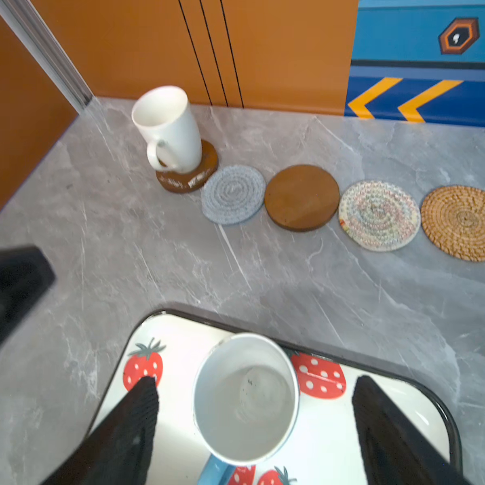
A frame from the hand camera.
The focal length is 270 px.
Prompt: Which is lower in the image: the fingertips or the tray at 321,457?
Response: the tray at 321,457

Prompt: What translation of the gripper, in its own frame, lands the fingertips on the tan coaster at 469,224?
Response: right 0.273 m / down 0.058 m / forward 0.252 m

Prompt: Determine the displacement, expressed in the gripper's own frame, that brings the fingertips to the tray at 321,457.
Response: right 0.062 m / down 0.211 m / forward 0.082 m

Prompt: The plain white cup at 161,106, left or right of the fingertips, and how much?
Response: left 0.143 m

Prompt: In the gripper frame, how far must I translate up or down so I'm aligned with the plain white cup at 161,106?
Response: up 0.064 m

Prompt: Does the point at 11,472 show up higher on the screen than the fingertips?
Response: no

